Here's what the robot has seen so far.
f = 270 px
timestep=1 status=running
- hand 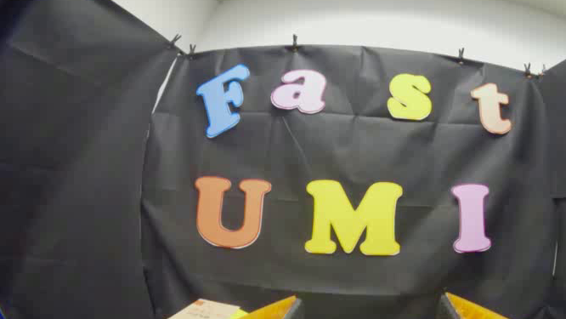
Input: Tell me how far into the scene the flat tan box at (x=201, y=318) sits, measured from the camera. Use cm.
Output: around 64 centimetres
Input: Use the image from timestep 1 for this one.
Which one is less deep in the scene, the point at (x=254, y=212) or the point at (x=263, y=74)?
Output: the point at (x=254, y=212)
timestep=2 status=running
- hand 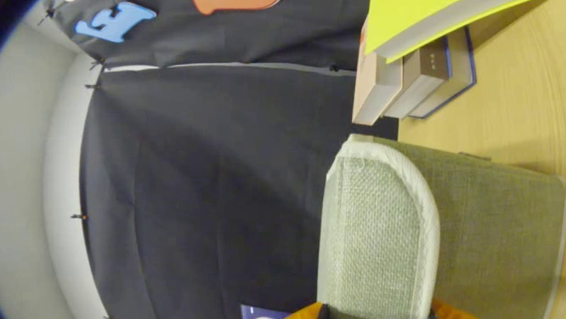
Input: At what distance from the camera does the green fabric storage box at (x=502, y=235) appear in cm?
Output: around 11 centimetres
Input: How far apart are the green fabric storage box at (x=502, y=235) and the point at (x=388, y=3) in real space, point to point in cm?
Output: around 36 centimetres
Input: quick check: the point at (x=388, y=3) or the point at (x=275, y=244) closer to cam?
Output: the point at (x=388, y=3)
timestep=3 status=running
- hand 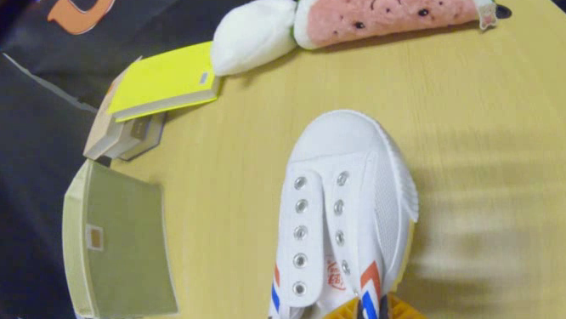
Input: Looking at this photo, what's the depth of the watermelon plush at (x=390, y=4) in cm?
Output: around 28 centimetres
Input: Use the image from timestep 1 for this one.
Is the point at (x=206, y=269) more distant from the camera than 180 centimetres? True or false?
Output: false
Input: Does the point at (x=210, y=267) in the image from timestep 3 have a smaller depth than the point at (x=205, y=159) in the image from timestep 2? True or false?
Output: true
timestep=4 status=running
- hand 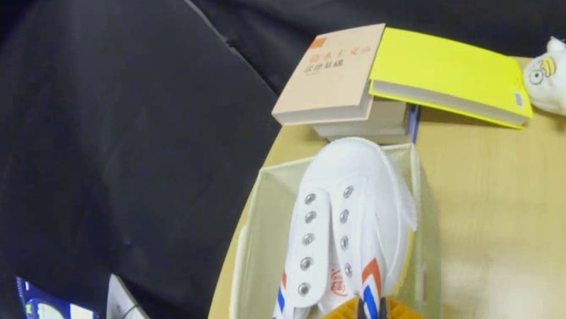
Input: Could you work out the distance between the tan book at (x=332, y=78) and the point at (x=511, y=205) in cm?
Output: around 36 centimetres
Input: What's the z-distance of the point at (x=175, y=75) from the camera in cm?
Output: around 72 centimetres
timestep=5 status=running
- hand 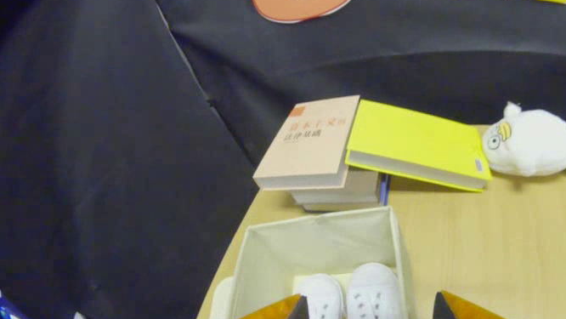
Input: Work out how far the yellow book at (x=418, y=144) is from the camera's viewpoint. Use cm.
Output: around 42 centimetres
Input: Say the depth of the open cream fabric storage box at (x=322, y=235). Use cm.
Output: around 31 centimetres
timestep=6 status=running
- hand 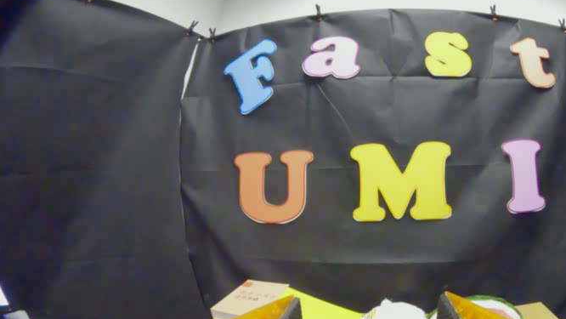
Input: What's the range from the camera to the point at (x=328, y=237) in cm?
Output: around 88 centimetres
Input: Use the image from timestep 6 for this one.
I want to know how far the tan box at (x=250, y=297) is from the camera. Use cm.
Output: around 68 centimetres
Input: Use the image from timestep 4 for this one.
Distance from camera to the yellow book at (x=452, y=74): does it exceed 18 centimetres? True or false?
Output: true
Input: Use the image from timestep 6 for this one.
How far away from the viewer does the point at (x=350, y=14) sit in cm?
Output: around 101 centimetres
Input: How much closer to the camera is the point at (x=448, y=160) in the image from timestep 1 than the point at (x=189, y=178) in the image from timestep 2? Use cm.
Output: 19 centimetres
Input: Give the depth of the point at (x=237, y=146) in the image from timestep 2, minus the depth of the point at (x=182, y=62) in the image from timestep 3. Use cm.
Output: 46 centimetres
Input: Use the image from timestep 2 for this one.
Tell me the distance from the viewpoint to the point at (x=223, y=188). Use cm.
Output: around 101 centimetres
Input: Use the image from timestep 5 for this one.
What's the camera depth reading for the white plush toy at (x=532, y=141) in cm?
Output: around 31 centimetres
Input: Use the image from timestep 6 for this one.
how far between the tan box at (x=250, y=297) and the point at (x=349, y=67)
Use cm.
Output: around 95 centimetres
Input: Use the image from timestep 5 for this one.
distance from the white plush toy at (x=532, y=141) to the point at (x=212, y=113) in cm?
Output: around 85 centimetres
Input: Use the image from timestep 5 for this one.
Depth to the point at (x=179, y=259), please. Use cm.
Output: around 81 centimetres
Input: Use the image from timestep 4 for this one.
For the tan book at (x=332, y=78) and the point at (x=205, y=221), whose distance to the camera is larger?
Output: the point at (x=205, y=221)
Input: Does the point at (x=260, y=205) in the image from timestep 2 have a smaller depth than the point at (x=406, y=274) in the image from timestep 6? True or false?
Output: false
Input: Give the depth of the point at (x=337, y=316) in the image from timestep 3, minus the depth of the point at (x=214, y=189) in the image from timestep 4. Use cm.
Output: -79 centimetres
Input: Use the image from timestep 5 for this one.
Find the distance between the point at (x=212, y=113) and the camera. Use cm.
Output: around 86 centimetres
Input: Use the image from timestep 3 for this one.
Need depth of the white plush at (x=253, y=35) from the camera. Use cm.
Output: around 39 centimetres
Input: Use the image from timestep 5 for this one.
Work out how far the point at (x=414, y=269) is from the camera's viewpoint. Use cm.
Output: around 34 centimetres
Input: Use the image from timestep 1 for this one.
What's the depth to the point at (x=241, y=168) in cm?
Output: around 104 centimetres
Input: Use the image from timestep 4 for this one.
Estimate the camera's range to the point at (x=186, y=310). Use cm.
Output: around 87 centimetres
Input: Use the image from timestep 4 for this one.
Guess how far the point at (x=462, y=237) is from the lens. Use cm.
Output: around 29 centimetres
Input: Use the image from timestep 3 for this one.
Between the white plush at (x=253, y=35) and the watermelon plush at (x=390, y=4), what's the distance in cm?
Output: around 21 centimetres
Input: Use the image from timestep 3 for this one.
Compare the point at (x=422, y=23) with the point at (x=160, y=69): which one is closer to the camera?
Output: the point at (x=422, y=23)
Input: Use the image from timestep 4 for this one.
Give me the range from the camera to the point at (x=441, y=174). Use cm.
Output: around 36 centimetres
